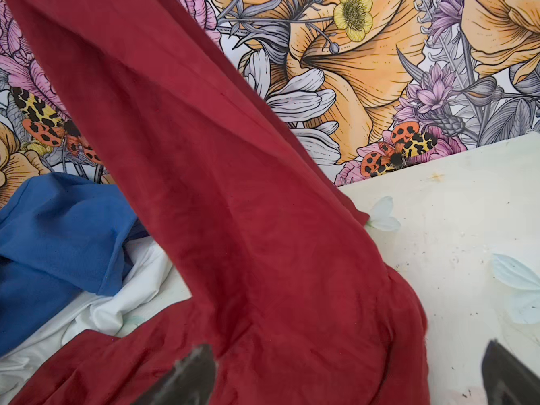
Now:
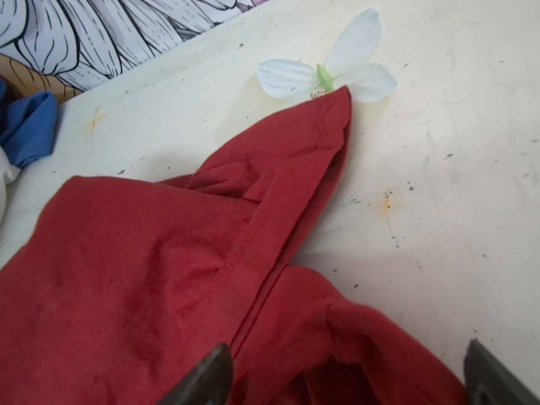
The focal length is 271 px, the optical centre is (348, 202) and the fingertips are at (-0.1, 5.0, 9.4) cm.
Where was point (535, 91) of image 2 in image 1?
[457, 230]
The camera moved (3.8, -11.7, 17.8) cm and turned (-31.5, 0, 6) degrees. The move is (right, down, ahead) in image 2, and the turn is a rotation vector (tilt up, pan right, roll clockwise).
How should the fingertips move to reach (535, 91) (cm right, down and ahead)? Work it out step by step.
Same point in image 1: (457, 230)
Lens distortion: small
Without the rotation = (457, 230) rotated by (31.5, 0, -6) degrees = (464, 59)
Shift in x = 464 - 535 = -71 px
Pixels from centre = 464 - 348 = 116 px
Depth = (focal length * move right - pixels from centre * move ahead) / shift = (271 * 3.8 - 116 * 17.8) / (-71) = (1029.8 - 2064.8) / (-71) = -1035 / (-71) = 14.6 cm
Right of the camera ~ 10.1 cm
Down from the camera ~ -5.6 cm
From the fingertips = (right, down, depth) - fingertips = (10.1, -5.6, 14.6) - (-0.1, 5.0, 9.4) = (10.2, -10.6, 5.2) cm
Is that point where the fingertips would close? no
